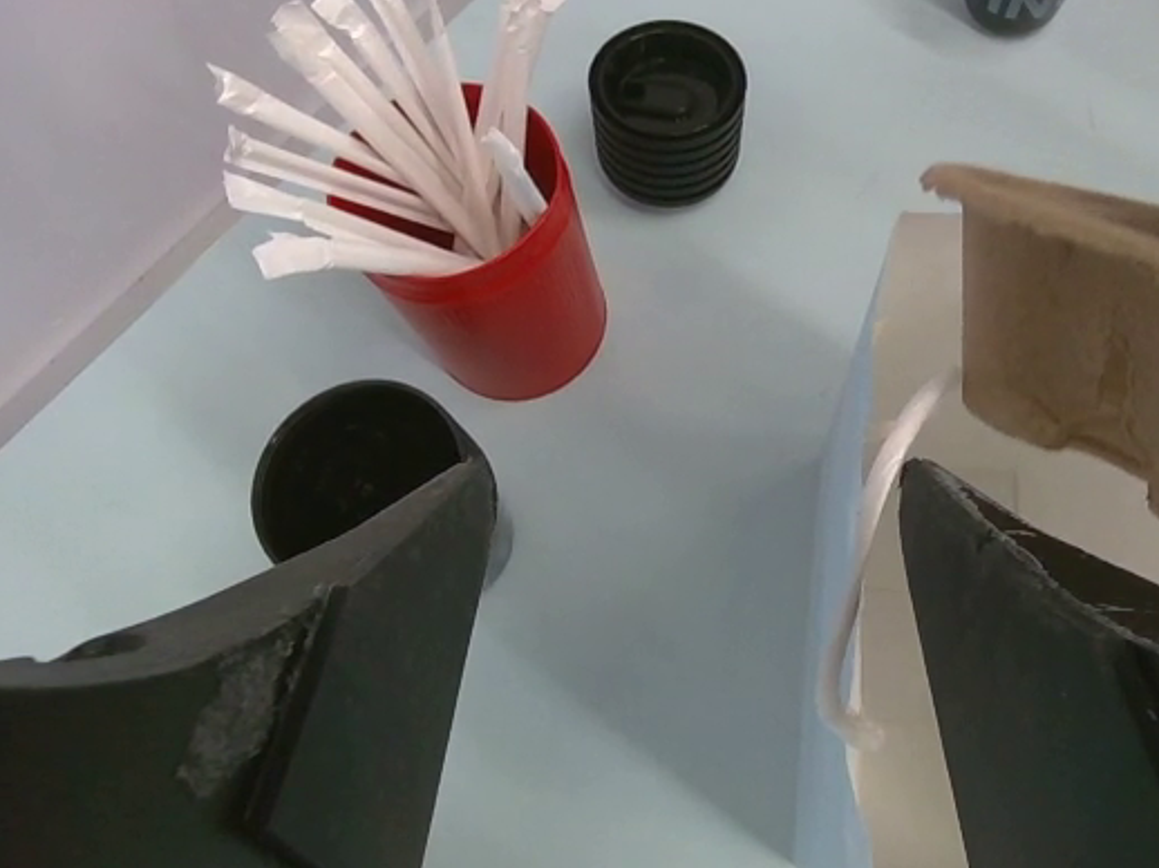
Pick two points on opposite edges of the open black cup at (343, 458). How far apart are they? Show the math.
Physical span ≈ 8.4 cm
Opposite edges: (251, 501), (444, 412)
Span in pixels = sqrt((444 - 251)^2 + (501 - 412)^2) = 213 px
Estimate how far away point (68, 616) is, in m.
0.47
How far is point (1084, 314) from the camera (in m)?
0.13
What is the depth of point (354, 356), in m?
0.52
